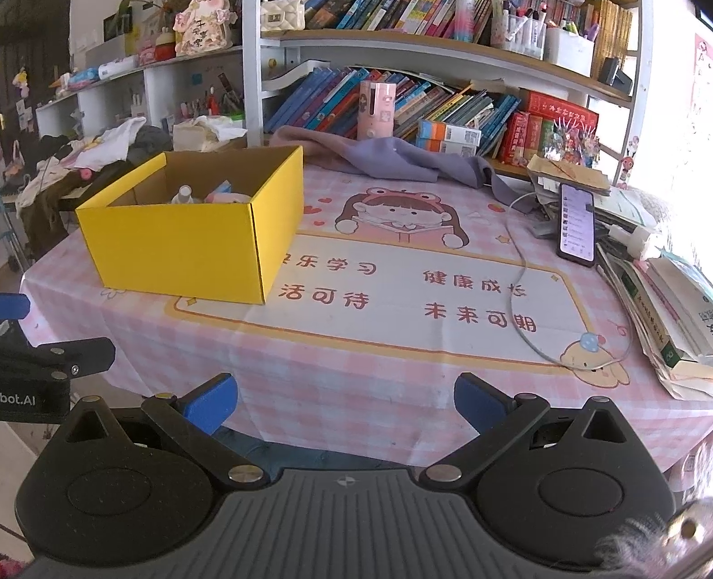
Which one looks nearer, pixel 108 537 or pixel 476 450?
pixel 108 537

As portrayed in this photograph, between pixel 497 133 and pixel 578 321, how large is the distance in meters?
0.560

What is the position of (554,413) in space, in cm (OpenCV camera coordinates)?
(5.4, 3.3, 7.6)

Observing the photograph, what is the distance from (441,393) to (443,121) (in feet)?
2.152

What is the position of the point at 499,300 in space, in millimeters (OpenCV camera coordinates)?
(170, 12, 378)

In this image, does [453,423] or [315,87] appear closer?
[453,423]

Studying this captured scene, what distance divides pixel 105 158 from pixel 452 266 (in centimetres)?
88.4

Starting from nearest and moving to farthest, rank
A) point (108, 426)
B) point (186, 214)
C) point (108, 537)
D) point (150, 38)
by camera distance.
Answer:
point (108, 537) → point (108, 426) → point (186, 214) → point (150, 38)

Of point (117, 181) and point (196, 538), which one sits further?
point (117, 181)

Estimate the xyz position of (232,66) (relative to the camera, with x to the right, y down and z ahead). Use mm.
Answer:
(-405, -750, 888)

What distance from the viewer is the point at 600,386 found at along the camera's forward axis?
27.6 cm

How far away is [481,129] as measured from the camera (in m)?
0.722

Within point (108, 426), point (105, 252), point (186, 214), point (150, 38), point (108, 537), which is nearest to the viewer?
point (108, 537)

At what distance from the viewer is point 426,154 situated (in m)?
0.661

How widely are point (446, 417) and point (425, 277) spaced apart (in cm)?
17.2

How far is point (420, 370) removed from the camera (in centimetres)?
29.3

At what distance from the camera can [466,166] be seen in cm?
66.5

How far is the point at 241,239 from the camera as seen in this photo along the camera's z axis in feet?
0.972

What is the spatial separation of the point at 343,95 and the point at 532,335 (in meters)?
0.701

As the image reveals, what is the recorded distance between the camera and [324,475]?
56 millimetres

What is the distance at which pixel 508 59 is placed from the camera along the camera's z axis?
0.561 metres

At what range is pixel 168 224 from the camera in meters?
0.288

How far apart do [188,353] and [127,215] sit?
15.9cm
